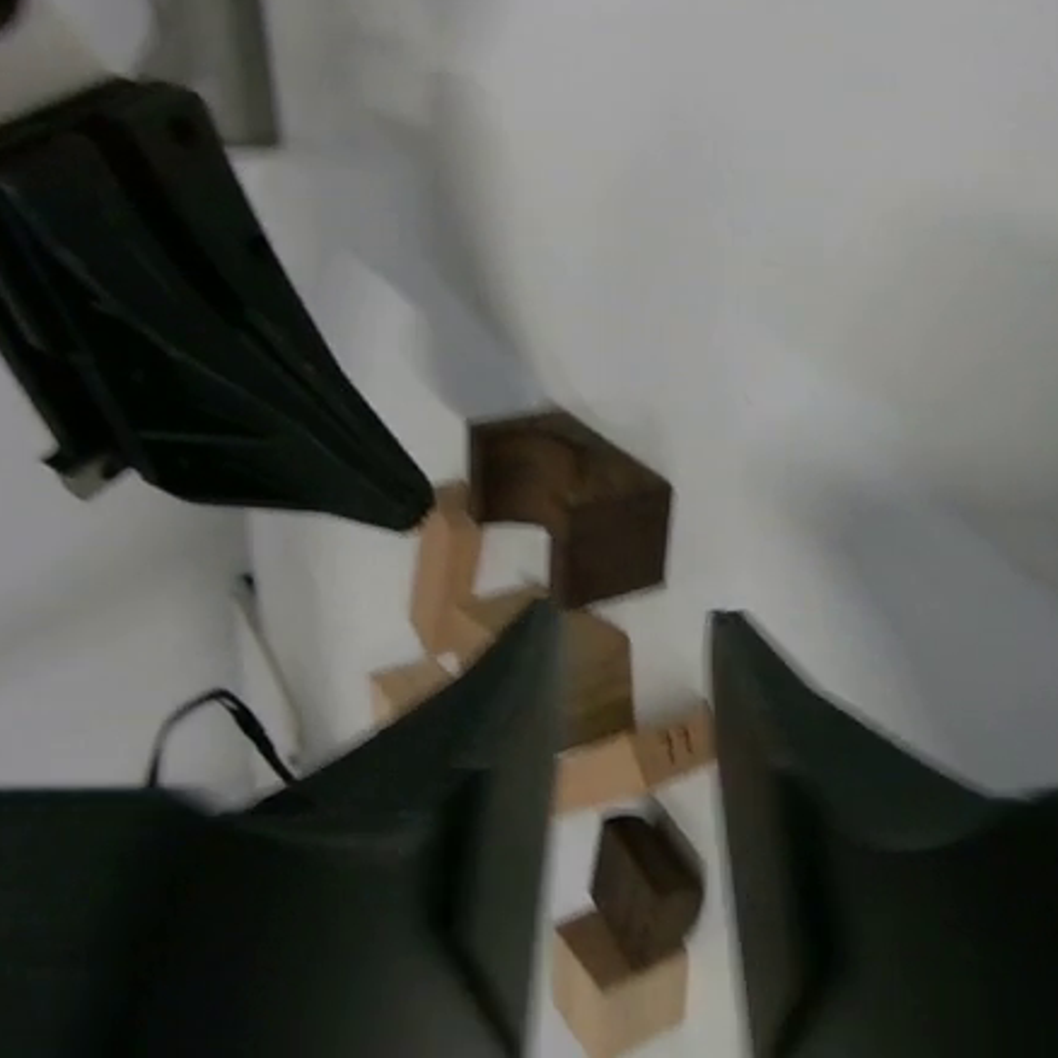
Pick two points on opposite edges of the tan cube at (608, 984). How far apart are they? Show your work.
Physical size ≈ 3.9 cm
Edge pixels: (554, 984), (687, 984)
Size in pixels = 687 - 554 = 133 px
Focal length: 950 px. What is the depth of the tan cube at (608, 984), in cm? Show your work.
Depth = focal length · physical size / size in pixels = 950 · 3.9 / 133 = 27.9 cm
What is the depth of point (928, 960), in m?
0.04
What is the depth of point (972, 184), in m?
0.15
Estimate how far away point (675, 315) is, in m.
0.22
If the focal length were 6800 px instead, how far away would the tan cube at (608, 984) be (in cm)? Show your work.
Depth = focal length · physical size / size in pixels = 6800 · 3.9 / 133 = 199.4 cm
